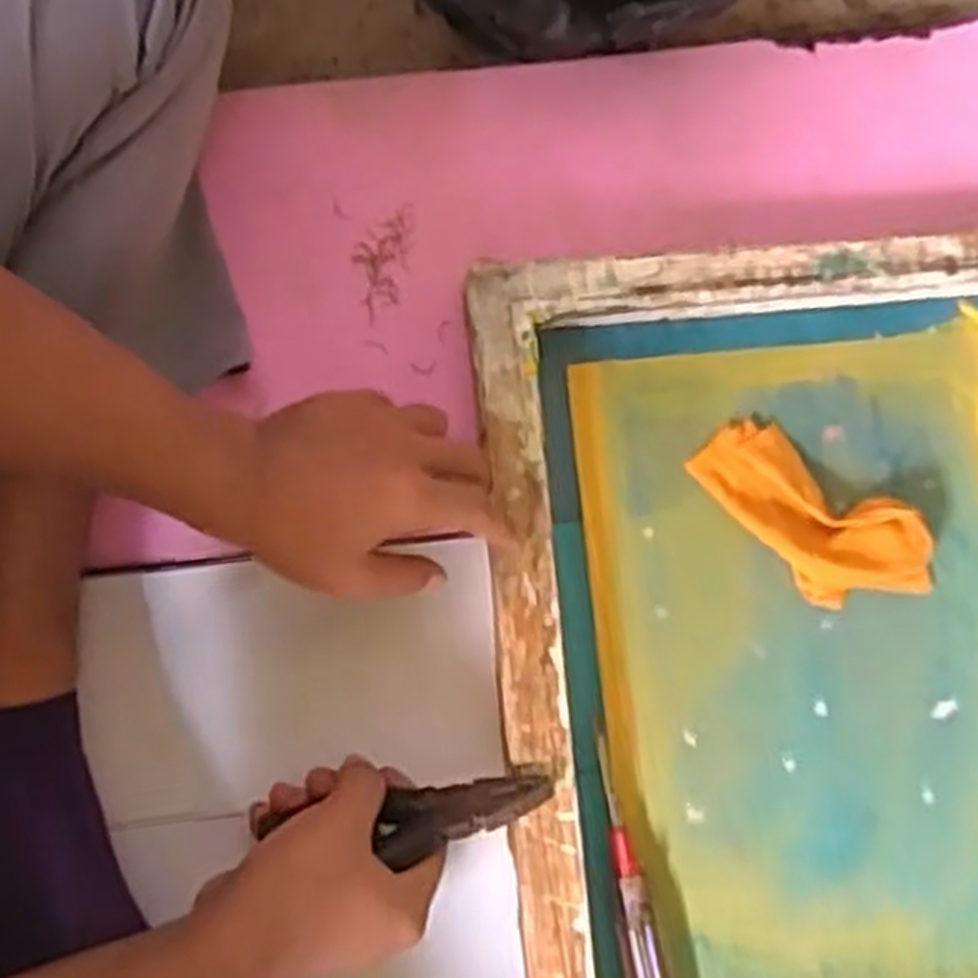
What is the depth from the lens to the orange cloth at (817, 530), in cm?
63.1
